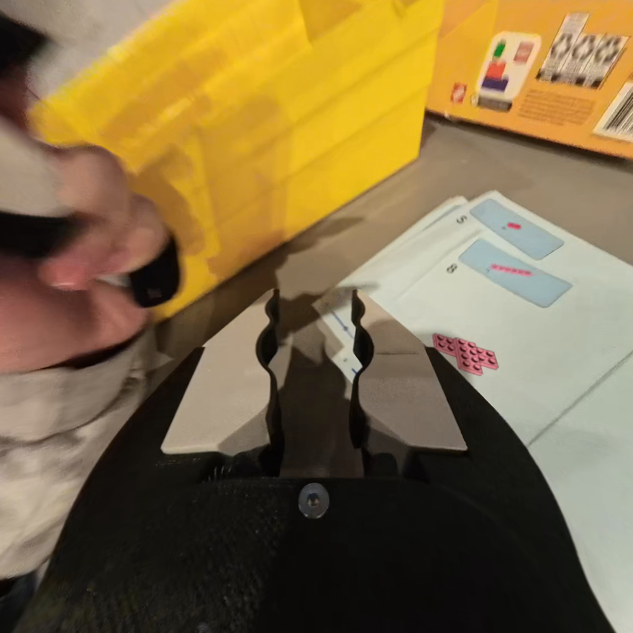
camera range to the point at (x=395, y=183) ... 0.21 metres
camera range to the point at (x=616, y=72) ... 0.14 metres
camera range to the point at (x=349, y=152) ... 0.18 metres
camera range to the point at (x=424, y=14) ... 0.13 metres
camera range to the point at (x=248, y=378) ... 0.08 metres
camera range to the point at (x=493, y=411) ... 0.07 metres
